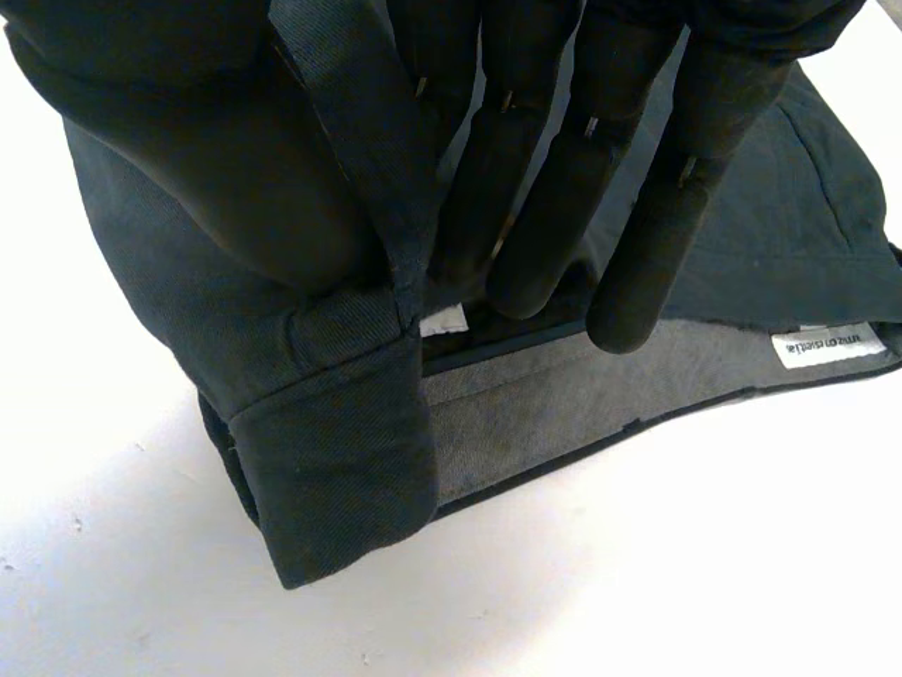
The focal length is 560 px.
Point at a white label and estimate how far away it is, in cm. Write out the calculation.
Location: (825, 346)
Endpoints: (826, 327), (831, 362)
Apparent size = √((831 − 826)² + (362 − 327)²) = 35 px
Physical size ≈ 1.8 cm
Depth = focal length × physical size / apparent size = 560 × 1.8 / 35 = 28.8 cm
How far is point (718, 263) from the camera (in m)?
0.28
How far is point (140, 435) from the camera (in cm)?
15.7
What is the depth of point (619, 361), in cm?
23.4
